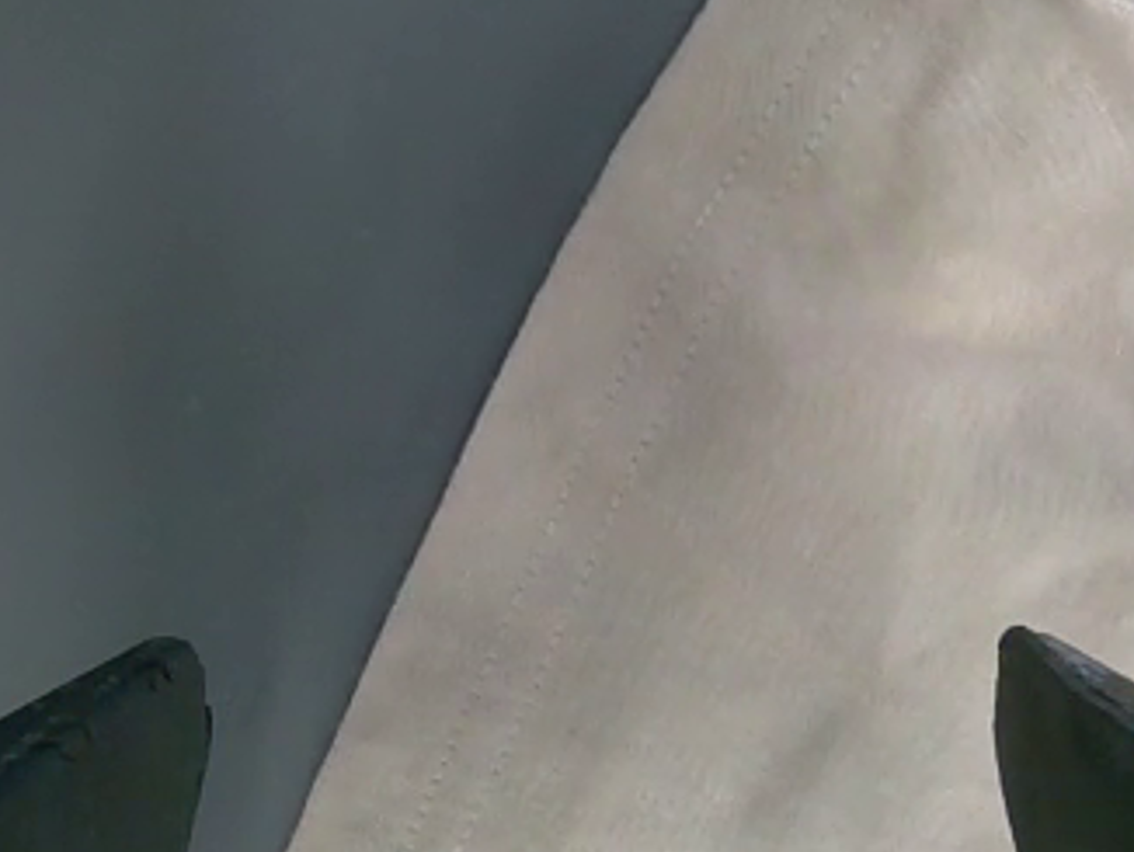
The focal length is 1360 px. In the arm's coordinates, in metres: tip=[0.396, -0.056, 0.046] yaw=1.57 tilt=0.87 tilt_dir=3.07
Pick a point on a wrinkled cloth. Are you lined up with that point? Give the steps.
Wrinkled cloth: pixel (996, 286)
Going straight down, the gripper lands at: (577, 644)
Offset right in the image ≈ 0.055 m
Offset up in the image ≈ 0.046 m
Image right, in the arm's axes = (cos(yaw), sin(yaw)) = (cos(1.57), sin(1.57)) = (0.001, 1.000)
Image up, in the arm's axes = (-sin(yaw), cos(yaw)) = (-1.000, 0.001)
Move = offset right × image right + offset up × image up = 0.055 × (0.001, 1.000) + 0.046 × (-1.000, 0.001) = (-0.046, 0.055) m
Target = tip + move = (0.396, -0.056) + (-0.046, 0.055) = (0.350, -0.001) m
Length of the move = √((-0.046)² + 0.055²) = 0.072 m
Lined up (within 0.02 m)? 0.072 ≥ 0.02, so no
